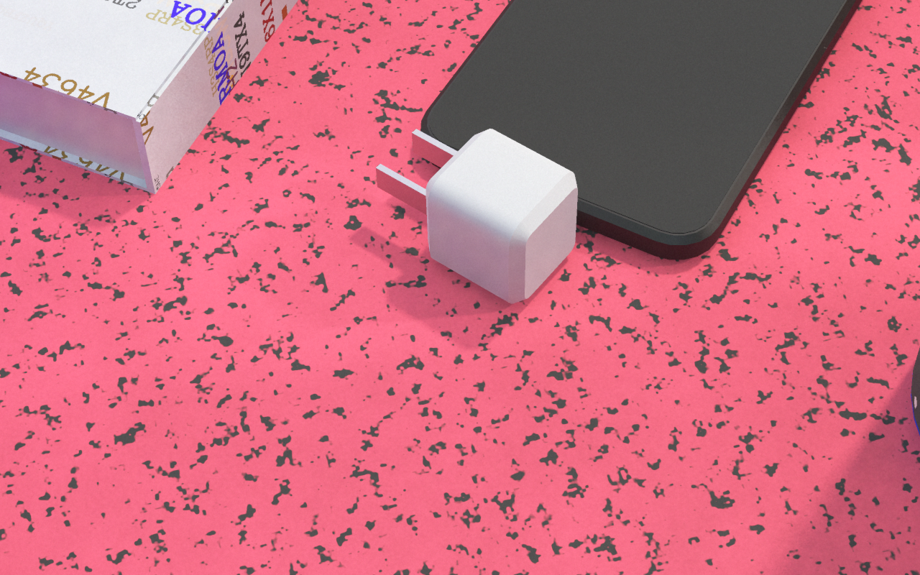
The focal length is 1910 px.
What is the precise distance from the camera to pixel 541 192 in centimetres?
39.3

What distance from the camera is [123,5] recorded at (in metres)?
0.432

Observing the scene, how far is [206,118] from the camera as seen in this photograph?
44.1 centimetres

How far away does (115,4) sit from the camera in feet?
1.417

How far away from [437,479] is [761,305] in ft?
0.266

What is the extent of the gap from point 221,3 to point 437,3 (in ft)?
0.196

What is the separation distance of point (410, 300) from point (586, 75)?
71mm

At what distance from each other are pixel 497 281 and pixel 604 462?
4.6 cm

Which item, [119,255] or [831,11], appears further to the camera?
[831,11]

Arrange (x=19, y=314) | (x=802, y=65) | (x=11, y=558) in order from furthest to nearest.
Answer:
1. (x=802, y=65)
2. (x=19, y=314)
3. (x=11, y=558)

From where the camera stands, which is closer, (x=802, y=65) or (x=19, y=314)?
(x=19, y=314)

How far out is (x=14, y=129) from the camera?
438mm

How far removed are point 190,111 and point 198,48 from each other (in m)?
0.015

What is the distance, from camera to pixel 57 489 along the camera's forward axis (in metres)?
0.381

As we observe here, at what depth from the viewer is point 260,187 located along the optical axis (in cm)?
43.0

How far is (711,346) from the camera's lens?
15.77 inches

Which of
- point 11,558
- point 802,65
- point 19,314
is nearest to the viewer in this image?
point 11,558

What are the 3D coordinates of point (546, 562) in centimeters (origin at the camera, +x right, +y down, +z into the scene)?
(1.7, 5.3, 36.9)

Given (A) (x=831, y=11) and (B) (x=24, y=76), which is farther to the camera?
(A) (x=831, y=11)

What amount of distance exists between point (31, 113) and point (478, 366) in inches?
4.69

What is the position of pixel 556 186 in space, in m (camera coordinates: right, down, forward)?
(0.020, -0.021, 0.395)

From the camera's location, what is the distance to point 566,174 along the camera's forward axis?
0.397m

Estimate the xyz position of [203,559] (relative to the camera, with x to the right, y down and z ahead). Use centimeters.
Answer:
(-5.0, 5.3, 37.0)
